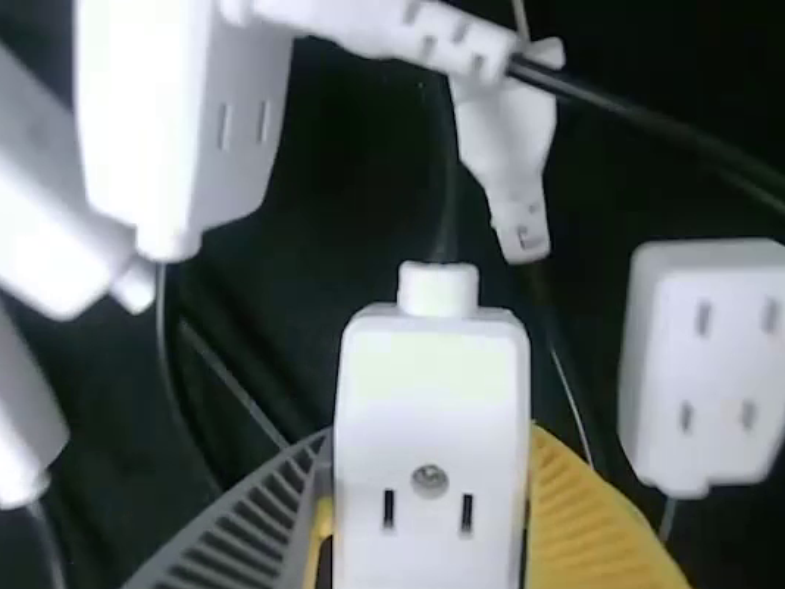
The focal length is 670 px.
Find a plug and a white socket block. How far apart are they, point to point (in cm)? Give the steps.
Plug: pixel (181, 88), depth: about 9.5 cm
White socket block: pixel (5, 425), depth: about 13.9 cm
Difference across the image: about 7.3 cm
Depth difference = 13.9 - 9.5 = 4.4 cm
Distance = sqrt(difference across the image^2 + depth difference^2) = sqrt(7.3^2 + 4.4^2) = 8.5 cm
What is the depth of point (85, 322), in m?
0.140
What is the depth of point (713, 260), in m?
0.117
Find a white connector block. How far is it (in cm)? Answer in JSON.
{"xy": [723, 312], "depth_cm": 11.6}
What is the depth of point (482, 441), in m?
0.112
